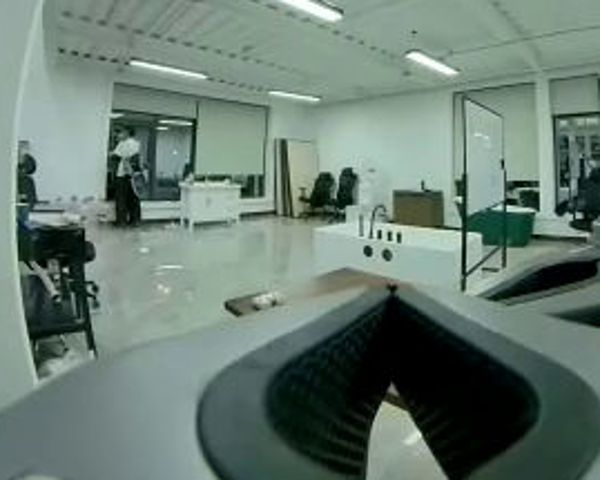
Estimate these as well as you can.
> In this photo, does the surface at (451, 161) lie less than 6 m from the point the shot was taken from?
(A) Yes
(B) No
(A)
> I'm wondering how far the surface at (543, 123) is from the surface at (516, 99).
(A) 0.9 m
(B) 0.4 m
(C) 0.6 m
(C)
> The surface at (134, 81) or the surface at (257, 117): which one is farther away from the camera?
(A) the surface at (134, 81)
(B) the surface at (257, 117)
(B)
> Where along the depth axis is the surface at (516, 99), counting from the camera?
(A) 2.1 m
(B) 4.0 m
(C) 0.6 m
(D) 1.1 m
(B)
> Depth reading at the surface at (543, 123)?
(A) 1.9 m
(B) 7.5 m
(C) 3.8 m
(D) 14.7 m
(C)
